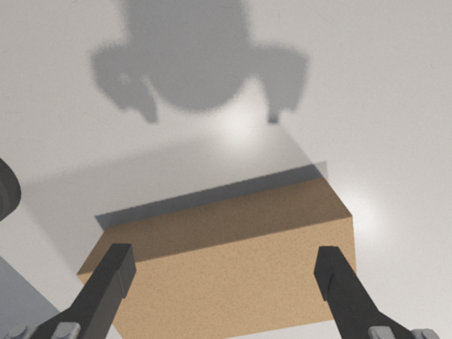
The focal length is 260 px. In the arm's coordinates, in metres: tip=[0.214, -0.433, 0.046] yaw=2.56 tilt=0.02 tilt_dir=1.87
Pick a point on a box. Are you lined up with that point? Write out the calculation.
Box: at (229, 264)
Spot straight below the gripper: (224, 154)
Gap right in the picture ≈ 0.004 m
Gap up in the picture ≈ -0.074 m
Picture right, in the arm's axes = (cos(yaw), sin(yaw)) = (cos(2.56), sin(2.56)) = (-0.836, 0.549)
Picture up, in the arm's axes = (-sin(yaw), cos(yaw)) = (-0.549, -0.836)
Move = gap right * picture right + gap up * picture up = 0.004 * (-0.836, 0.549) + (-0.074) * (-0.549, -0.836) = (0.037, 0.064) m
New position = tip + move = (0.214, -0.433) + (0.037, 0.064) = (0.251, -0.369) m
Length of the move = sqrt(0.037^2 + 0.064^2) = 0.074 m
Lined up (within 0.02 m)? 0.074 >= 0.02, so no
